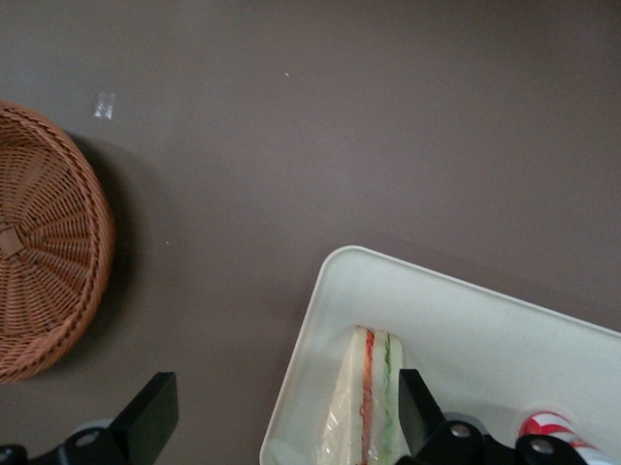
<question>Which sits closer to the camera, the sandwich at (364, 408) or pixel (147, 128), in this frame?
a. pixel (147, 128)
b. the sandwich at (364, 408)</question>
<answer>b</answer>
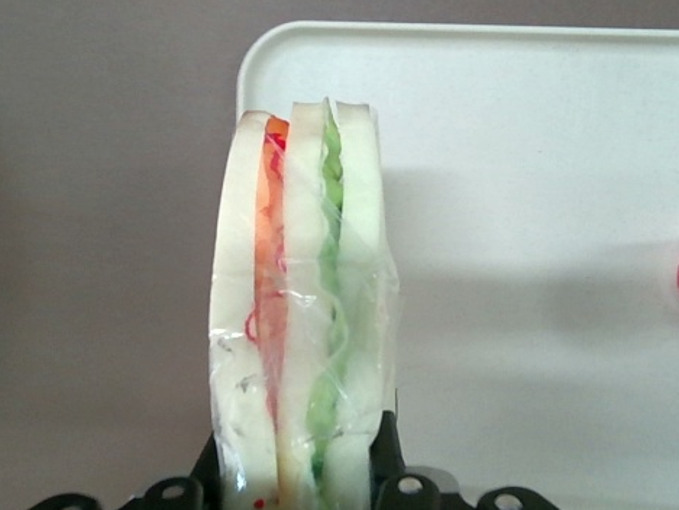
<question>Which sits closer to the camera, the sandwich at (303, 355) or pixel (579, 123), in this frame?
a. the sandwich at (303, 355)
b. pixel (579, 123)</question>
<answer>a</answer>
